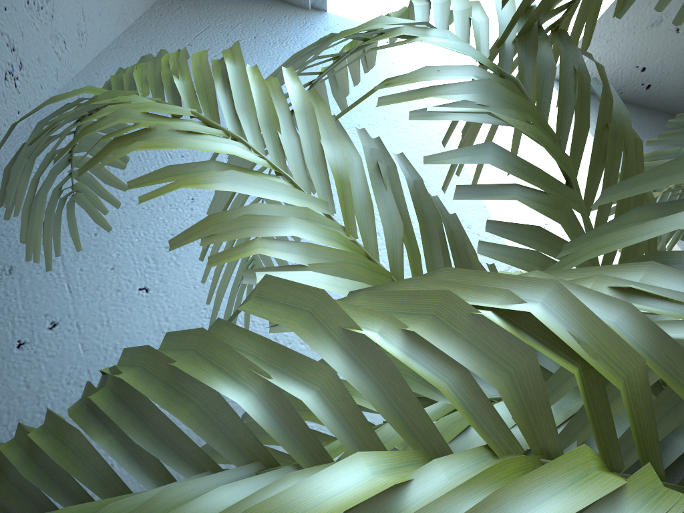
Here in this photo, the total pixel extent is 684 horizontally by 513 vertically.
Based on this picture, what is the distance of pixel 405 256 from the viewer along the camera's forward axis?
3.67 ft

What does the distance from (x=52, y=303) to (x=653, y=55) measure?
145 cm

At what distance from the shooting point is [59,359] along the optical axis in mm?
849

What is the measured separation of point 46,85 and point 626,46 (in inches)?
52.5

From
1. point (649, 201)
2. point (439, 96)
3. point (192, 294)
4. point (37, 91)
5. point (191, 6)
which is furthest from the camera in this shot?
point (191, 6)

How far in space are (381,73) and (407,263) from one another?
66 centimetres

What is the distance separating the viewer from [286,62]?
0.46 metres

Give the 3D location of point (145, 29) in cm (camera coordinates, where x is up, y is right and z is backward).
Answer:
(56, -49, -147)

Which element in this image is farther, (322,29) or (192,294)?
(322,29)

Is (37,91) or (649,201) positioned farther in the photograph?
(37,91)

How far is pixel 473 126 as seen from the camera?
17.5 inches

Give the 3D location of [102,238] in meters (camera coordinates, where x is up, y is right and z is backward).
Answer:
(0.03, -0.41, -1.01)

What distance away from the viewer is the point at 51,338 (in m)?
0.87

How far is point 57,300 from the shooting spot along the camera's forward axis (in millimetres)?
913

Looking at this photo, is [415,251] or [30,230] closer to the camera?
[415,251]

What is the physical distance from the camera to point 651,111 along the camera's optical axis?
66.6 inches

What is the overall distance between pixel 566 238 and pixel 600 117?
935 mm

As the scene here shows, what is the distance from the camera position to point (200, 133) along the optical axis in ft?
1.14

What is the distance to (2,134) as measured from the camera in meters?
1.11

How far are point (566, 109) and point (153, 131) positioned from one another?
0.81 ft

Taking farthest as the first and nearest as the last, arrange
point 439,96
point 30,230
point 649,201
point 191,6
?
1. point 191,6
2. point 30,230
3. point 649,201
4. point 439,96

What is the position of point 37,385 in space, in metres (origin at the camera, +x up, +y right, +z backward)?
(-0.18, -0.42, -0.82)

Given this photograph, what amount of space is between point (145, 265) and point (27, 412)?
0.96 ft
